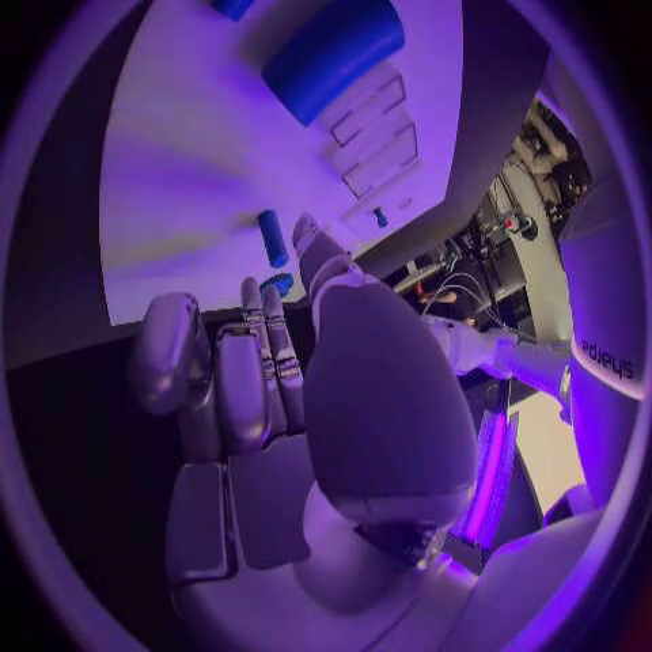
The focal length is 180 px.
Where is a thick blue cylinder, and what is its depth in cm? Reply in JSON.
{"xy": [268, 220], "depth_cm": 13.7}
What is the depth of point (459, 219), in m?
0.417
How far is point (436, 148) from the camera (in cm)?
14.1
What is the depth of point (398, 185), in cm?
18.2
